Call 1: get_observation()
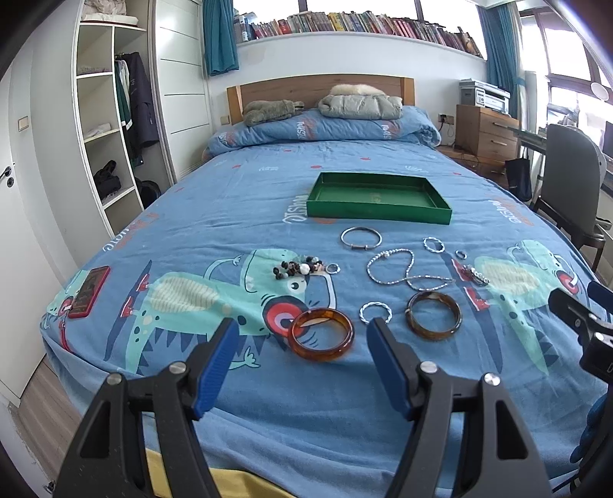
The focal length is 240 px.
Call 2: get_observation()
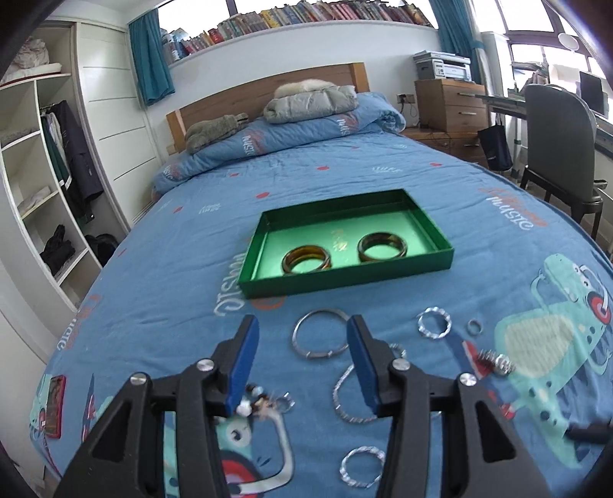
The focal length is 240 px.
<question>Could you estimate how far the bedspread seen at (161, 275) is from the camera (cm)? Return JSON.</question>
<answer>{"answer_cm": 45}</answer>
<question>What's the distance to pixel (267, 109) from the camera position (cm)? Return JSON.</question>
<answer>{"answer_cm": 122}</answer>
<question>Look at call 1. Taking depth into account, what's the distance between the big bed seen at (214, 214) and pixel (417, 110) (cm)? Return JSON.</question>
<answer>{"answer_cm": 172}</answer>
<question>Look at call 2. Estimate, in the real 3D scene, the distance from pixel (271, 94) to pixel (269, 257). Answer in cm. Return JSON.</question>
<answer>{"answer_cm": 158}</answer>
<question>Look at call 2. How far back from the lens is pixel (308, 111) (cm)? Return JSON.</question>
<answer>{"answer_cm": 112}</answer>
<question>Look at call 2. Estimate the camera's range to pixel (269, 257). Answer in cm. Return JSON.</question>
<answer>{"answer_cm": 40}</answer>
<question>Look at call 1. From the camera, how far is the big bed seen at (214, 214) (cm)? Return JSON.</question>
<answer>{"answer_cm": 55}</answer>
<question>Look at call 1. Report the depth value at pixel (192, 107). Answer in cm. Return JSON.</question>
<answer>{"answer_cm": 146}</answer>
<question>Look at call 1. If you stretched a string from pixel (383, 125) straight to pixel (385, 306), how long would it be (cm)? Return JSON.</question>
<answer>{"answer_cm": 141}</answer>
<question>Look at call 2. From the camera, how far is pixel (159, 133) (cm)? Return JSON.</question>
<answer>{"answer_cm": 149}</answer>
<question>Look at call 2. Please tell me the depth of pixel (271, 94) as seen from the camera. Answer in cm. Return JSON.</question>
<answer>{"answer_cm": 141}</answer>
